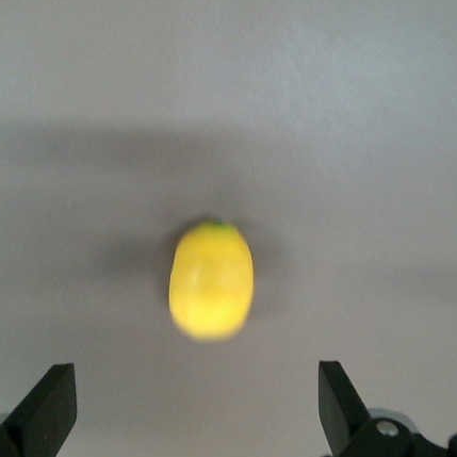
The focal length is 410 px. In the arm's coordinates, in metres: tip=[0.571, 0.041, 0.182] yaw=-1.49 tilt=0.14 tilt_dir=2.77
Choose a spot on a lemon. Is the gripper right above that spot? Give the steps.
Lemon: at (212, 281)
Going straight down, the gripper lands at: (216, 266)
Gap right in the picture ≈ -0.003 m
Gap up in the picture ≈ -0.010 m
Picture right, in the arm's axes = (cos(yaw), sin(yaw)) = (cos(-1.49), sin(-1.49)) = (0.081, -0.997)
Picture up, in the arm's axes = (-sin(yaw), cos(yaw)) = (0.997, 0.081)
Move = gap right × picture right + gap up × picture up = -0.003 × (0.081, -0.997) + (-0.010) × (0.997, 0.081) = (-0.010, 0.002) m
Goal = tip + move = (0.571, 0.041) + (-0.010, 0.002) = (0.561, 0.043) m
Distance to move = √((-0.010)² + 0.002²) = 0.010 m
Lined up (within 0.02 m)? 0.010 < 0.02, so yes
